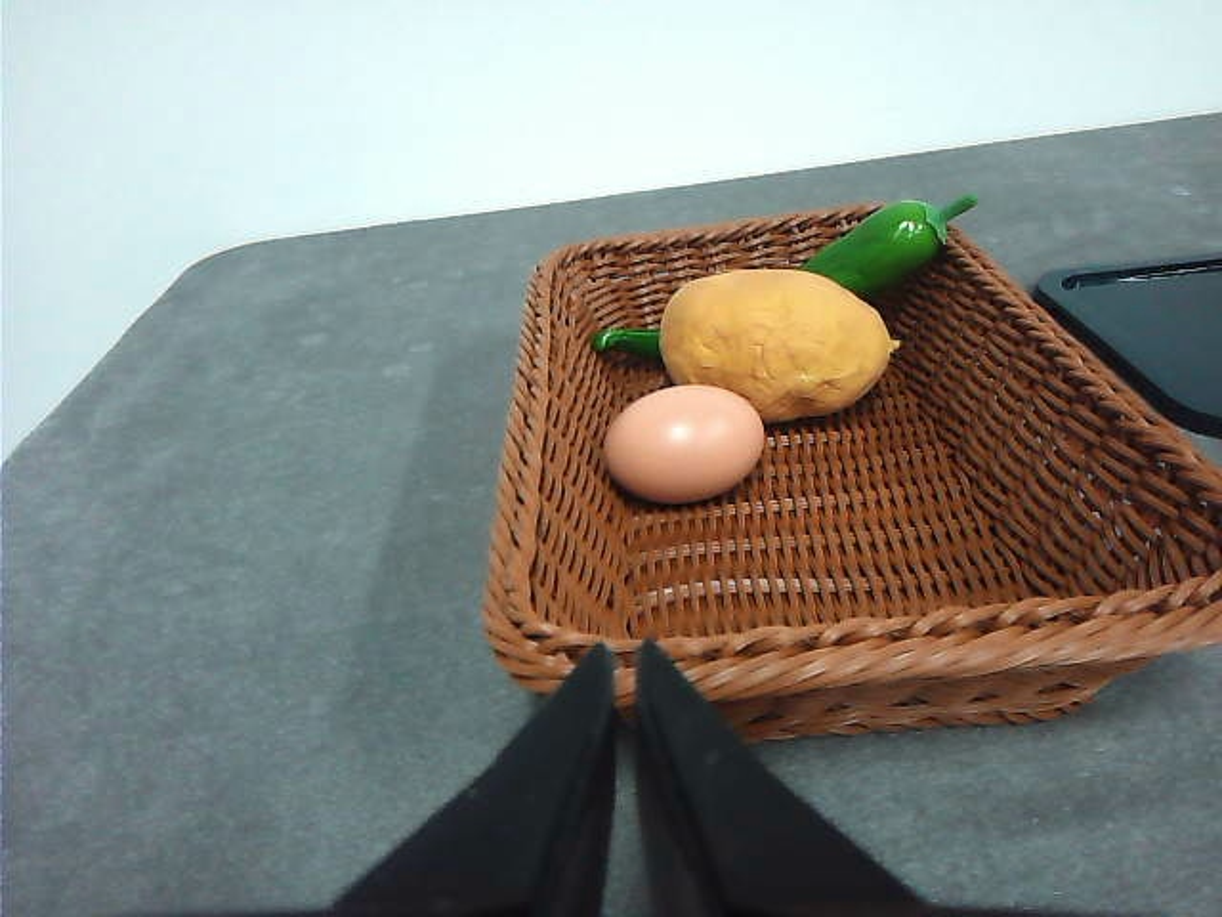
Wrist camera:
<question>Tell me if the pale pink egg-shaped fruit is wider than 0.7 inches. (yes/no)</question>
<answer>Yes.</answer>
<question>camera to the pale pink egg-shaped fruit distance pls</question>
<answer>Its depth is about 12.1 inches.</answer>
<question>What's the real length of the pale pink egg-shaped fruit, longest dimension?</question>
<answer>Roughly 2.3 inches at its longest.</answer>
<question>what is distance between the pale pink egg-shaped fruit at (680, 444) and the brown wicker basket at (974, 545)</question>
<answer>About 4.1 inches, straight-line.</answer>
